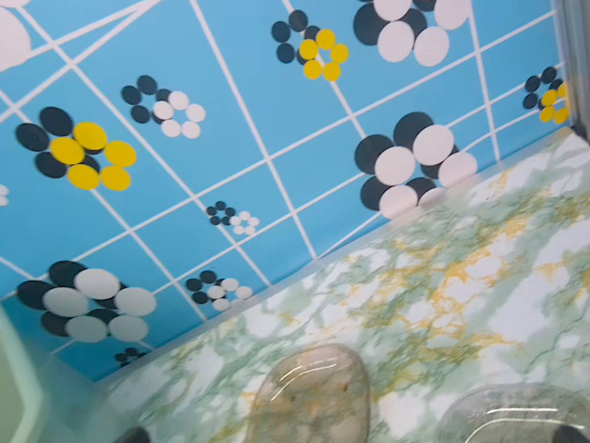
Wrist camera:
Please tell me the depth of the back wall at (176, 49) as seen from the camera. approx. 457 mm
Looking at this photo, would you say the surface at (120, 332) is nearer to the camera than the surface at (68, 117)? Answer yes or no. no
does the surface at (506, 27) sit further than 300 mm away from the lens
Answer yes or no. yes
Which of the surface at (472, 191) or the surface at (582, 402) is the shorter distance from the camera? the surface at (582, 402)
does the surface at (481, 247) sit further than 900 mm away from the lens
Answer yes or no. no
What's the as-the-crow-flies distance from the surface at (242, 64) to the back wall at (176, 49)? approx. 70 mm
